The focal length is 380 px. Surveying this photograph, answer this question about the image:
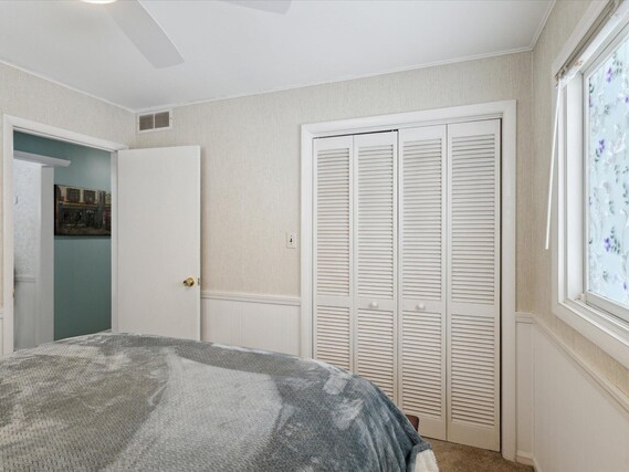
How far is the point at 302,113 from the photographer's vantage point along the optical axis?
8.96 feet

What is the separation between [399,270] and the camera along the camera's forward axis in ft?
8.20

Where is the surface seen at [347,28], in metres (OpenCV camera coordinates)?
(0.18, -1.10, 2.00)

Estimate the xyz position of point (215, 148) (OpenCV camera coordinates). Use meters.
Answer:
(-0.79, -0.70, 3.00)

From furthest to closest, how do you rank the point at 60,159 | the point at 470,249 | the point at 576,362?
the point at 60,159
the point at 470,249
the point at 576,362

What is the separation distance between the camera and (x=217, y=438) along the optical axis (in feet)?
3.29

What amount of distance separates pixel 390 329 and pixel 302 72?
6.03 feet

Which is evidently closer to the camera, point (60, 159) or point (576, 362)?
point (576, 362)

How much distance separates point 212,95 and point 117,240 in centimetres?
145

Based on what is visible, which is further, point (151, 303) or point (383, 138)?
point (151, 303)

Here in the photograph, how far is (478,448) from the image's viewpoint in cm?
233

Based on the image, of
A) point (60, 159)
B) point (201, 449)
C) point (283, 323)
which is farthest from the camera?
point (60, 159)

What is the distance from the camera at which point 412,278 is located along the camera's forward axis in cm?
247

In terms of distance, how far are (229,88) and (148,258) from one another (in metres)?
1.49

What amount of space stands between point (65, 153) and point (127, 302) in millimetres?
2063

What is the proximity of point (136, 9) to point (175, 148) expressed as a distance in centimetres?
165

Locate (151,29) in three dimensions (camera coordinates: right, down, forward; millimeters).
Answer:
(-672, -855, 1560)

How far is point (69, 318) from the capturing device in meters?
4.18

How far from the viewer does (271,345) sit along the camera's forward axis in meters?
2.82

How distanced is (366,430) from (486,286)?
148 cm

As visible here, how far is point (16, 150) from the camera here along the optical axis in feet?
12.0

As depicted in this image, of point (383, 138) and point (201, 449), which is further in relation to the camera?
point (383, 138)

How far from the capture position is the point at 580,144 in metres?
1.61
